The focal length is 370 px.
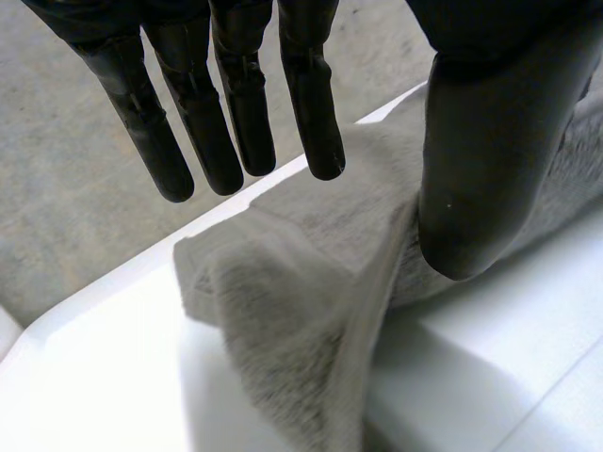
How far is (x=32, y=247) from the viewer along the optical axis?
50.8 centimetres

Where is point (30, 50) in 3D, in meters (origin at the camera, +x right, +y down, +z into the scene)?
(-0.351, -0.231, 0.474)

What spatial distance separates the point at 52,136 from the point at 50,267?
7.25 inches

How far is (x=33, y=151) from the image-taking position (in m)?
0.492

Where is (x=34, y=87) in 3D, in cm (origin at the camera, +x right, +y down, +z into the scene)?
(-35.2, -18.7, 48.1)

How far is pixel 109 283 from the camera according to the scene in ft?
1.588

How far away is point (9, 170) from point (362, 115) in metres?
0.550

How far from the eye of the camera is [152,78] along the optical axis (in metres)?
0.533

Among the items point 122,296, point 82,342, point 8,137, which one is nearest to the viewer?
point 82,342

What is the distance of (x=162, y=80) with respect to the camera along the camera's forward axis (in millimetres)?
536

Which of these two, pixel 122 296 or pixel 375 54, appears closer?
pixel 122 296

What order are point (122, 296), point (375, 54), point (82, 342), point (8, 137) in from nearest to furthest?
point (82, 342)
point (122, 296)
point (8, 137)
point (375, 54)

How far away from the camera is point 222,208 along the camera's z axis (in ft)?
1.849

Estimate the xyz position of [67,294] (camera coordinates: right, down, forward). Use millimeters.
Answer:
(-341, 95, 533)

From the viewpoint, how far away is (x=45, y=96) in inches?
19.19

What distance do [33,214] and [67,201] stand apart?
0.146 feet

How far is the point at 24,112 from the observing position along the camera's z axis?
0.481 metres

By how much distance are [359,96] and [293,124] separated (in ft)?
0.465

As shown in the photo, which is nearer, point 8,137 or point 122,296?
point 122,296

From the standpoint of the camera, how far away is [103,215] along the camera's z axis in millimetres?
537

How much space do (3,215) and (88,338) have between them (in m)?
0.280

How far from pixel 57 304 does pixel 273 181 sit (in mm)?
360

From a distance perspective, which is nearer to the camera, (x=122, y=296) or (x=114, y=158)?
(x=122, y=296)
